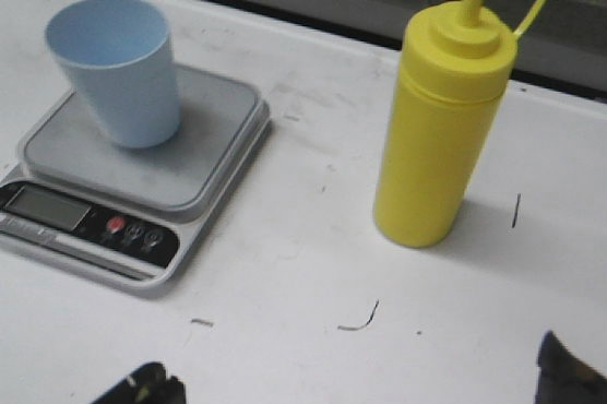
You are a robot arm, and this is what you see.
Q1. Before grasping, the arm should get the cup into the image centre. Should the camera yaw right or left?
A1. Left.

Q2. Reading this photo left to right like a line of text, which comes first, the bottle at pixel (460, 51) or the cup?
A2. The cup.

